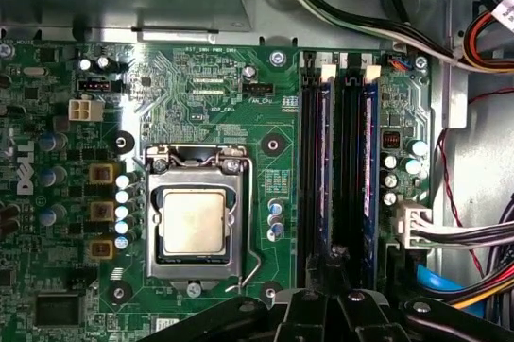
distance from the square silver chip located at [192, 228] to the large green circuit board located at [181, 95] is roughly 6.5 cm
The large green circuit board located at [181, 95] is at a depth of 18.6 cm.
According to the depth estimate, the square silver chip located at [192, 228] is 18.1 cm from the camera.
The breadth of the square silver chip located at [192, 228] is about 3.0 cm.
